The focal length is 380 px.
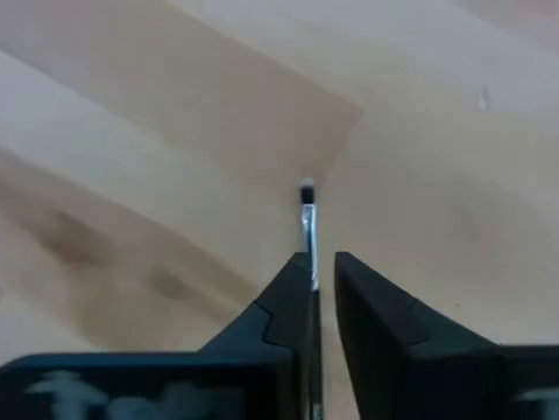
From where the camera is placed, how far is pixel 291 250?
5.45 inches

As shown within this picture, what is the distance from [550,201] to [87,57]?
0.557 ft

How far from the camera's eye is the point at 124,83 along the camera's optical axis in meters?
0.14

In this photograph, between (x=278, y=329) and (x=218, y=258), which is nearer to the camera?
(x=278, y=329)

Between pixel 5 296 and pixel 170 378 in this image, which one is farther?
pixel 5 296

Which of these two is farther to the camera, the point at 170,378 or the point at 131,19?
the point at 131,19

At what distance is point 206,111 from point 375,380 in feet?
0.34

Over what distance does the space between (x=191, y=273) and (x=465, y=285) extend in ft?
0.33

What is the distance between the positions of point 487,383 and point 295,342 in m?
0.03

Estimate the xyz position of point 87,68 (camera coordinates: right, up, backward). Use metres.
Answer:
(-0.070, 0.052, -0.139)

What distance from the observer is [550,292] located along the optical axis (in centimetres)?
12.8

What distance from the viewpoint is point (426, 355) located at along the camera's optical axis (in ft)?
0.18

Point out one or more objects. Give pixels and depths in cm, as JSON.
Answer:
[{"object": "thin silver-ferruled makeup brush", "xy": [306, 222], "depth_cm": 13.6}]

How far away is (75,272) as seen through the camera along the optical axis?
151 millimetres

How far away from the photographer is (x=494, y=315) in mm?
132

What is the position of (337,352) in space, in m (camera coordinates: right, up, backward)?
(0.022, -0.053, -0.142)

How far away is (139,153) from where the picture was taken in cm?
14.1

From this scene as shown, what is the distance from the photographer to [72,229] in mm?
149
